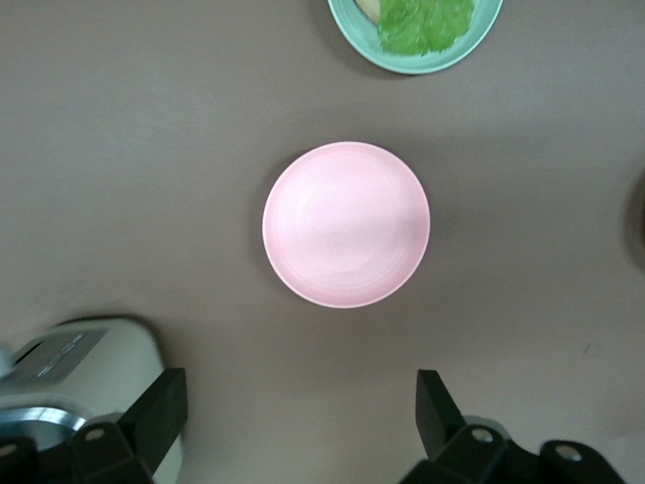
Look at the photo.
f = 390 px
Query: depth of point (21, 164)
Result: 428 millimeters
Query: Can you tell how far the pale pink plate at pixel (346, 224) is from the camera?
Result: 485 millimeters
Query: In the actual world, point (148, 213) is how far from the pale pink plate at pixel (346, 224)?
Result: 235 millimeters
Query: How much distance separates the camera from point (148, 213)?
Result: 457 millimeters
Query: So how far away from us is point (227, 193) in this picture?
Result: 463 millimeters
